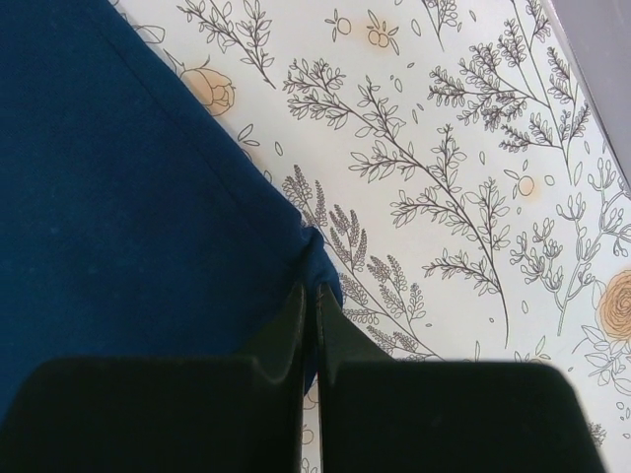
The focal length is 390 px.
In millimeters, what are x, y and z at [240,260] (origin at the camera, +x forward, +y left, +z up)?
(151, 30, -8)

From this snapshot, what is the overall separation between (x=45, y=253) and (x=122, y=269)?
0.03 meters

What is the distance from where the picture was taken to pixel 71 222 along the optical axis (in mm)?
136

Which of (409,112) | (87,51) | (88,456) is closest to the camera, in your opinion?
(88,456)

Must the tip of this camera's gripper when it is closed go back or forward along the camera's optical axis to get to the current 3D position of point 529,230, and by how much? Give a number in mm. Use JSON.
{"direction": "forward", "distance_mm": 33}

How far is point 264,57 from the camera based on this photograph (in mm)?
139

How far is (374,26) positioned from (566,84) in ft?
0.32

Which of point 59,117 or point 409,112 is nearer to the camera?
point 59,117

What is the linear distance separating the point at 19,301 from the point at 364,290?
0.13m

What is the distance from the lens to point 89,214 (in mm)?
137

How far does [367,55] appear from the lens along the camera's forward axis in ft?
0.49

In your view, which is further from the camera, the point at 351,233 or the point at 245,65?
the point at 351,233

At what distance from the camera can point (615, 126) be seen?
0.19 metres

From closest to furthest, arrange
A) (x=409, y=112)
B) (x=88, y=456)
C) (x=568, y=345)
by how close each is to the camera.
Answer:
1. (x=88, y=456)
2. (x=409, y=112)
3. (x=568, y=345)

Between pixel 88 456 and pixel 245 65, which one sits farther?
pixel 245 65

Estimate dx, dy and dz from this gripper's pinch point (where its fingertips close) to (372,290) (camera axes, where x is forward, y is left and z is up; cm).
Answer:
(1.5, -2.5, -0.2)

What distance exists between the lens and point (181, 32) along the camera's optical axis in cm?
13.1

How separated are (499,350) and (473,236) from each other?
0.06 meters

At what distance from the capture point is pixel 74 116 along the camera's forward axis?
0.13m

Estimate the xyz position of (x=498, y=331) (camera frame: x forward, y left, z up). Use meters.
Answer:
(0.186, -0.088, -0.044)

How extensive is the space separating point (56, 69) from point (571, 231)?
22.7 cm

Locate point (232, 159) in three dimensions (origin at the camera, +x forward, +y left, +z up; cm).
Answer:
(14.3, 3.1, 3.0)

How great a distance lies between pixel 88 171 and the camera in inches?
5.29

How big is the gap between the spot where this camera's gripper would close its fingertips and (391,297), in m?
0.04

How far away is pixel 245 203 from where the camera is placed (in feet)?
0.48

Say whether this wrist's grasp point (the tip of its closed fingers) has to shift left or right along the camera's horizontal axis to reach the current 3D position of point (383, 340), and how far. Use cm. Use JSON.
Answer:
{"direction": "right", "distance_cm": 3.1}
